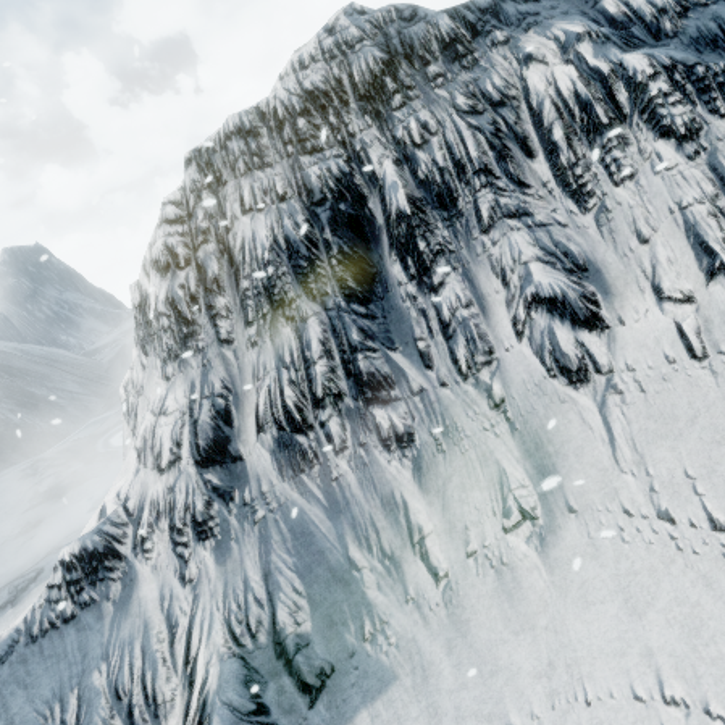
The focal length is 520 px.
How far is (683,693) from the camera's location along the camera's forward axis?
9.44 ft

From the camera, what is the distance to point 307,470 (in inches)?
184

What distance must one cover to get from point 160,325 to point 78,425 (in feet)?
64.9

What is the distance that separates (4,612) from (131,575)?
4.72 m

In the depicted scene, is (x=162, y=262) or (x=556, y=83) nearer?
(x=556, y=83)

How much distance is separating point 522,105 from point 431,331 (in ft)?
8.65

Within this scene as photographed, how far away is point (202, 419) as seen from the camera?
498 centimetres

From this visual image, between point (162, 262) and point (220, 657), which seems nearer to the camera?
point (220, 657)

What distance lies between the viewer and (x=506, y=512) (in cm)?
394

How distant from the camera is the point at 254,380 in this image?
5161 millimetres

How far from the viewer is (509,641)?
343 cm

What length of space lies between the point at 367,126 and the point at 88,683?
19.2 feet

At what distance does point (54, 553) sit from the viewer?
28.4ft

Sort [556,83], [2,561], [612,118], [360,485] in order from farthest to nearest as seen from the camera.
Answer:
[2,561] → [556,83] → [612,118] → [360,485]

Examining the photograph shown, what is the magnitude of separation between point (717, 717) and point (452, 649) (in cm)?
143

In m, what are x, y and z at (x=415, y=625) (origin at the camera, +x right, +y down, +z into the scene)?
(0.36, 1.87, 3.72)

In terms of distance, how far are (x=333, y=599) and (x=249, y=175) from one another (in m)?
4.53

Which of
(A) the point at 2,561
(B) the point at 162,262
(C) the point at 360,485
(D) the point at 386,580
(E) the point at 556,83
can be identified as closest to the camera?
(D) the point at 386,580

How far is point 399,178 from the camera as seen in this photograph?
17.8 feet

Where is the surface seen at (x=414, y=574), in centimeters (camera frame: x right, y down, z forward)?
(38, 161, 398)

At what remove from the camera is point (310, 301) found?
17.0 feet

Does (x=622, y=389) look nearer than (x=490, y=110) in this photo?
Yes

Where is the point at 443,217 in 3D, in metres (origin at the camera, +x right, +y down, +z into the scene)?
(0.79, -1.46, 5.23)
